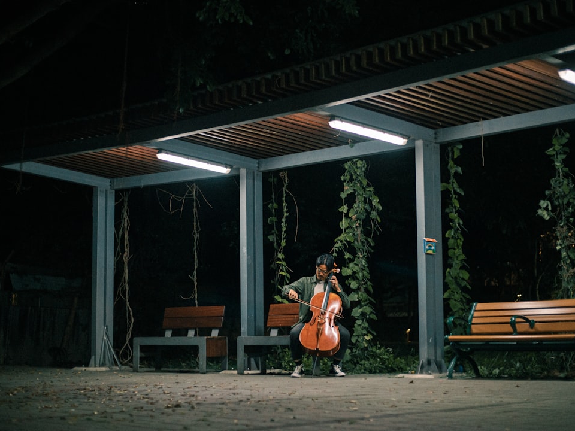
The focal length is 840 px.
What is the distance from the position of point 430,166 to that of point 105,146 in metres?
4.45

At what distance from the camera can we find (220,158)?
41.0ft

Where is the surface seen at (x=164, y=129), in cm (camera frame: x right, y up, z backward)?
(-161, 112, -1102)

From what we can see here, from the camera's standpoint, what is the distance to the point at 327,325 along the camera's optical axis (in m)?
10.3

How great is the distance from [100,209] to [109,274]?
112 cm

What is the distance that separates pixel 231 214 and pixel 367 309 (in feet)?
28.0

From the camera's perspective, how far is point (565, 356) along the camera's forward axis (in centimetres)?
1052

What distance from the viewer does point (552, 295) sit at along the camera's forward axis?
12.1 m

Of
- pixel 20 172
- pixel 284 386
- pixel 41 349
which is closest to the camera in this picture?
pixel 284 386

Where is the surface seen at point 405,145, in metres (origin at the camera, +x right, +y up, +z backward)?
(1.54, 0.92, -10.94)

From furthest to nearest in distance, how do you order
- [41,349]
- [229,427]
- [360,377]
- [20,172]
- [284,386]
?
[41,349] > [20,172] > [360,377] > [284,386] > [229,427]

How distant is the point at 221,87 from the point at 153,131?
1.46 meters

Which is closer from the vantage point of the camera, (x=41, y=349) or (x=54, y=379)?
(x=54, y=379)

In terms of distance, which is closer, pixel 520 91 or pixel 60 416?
pixel 60 416

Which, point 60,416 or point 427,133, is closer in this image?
point 60,416

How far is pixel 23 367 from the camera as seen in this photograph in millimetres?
14083

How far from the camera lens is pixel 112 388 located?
8.69 meters

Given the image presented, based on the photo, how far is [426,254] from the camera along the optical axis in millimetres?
10639

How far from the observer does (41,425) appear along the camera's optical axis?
5.40 m

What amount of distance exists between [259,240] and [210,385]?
155 inches

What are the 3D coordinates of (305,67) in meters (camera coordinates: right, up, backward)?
(0.19, 1.62, -9.24)

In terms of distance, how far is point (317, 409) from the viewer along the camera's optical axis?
20.8 feet

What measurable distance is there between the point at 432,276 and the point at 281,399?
411 cm
